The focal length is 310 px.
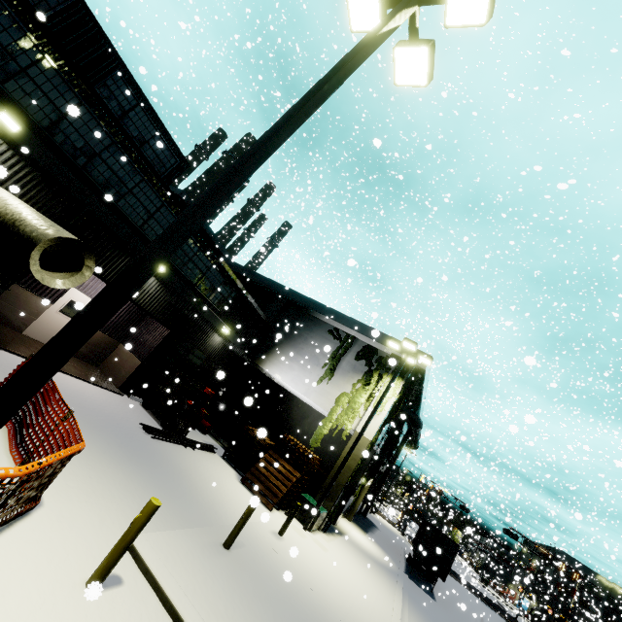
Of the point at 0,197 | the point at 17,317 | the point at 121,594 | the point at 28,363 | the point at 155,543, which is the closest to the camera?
the point at 28,363

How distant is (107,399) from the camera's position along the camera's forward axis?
1223cm

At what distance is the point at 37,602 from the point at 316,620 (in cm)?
644

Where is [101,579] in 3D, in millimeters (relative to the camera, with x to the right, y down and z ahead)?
(-3057, 3922, 4539)

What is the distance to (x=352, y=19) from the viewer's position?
5715mm

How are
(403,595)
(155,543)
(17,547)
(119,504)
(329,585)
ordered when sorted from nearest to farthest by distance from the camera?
(17,547)
(155,543)
(119,504)
(329,585)
(403,595)

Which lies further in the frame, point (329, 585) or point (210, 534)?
point (329, 585)

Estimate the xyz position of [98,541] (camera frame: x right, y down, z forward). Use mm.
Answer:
(-3705, 4027, 5426)

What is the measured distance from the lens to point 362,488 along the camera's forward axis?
79.4ft

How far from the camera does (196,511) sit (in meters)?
8.85

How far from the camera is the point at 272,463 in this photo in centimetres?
1487

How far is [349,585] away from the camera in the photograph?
11.2m

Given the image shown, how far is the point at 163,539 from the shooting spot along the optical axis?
640 cm

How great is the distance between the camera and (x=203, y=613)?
210 inches

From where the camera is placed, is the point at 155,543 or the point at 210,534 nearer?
the point at 155,543

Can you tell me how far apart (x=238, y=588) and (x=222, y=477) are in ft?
22.7

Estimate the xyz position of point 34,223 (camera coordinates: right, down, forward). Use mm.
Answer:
(-5626, -1790, 6328)

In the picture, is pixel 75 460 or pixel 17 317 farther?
pixel 17 317

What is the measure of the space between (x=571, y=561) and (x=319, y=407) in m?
84.8

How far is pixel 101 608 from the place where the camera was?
4.36 metres

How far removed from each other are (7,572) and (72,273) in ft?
16.3

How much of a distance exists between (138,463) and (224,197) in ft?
29.5

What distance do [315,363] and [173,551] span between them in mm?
14349
